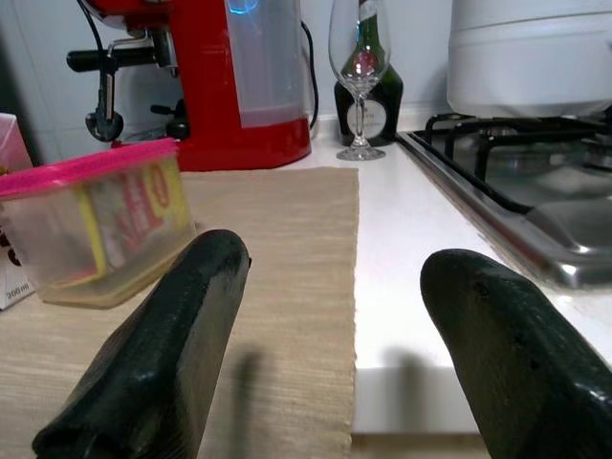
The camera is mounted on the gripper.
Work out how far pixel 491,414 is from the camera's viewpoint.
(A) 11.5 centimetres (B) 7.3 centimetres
(B) 7.3 centimetres
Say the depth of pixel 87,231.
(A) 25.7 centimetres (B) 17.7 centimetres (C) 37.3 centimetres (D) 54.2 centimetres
(B) 17.7 centimetres
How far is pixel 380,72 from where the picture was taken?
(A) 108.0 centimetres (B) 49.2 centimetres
(B) 49.2 centimetres
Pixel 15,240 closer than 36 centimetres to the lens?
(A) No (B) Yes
(B) Yes
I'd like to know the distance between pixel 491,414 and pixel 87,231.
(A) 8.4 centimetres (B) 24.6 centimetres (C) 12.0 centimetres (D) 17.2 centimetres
(D) 17.2 centimetres
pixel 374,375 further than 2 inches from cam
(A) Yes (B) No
(A) Yes
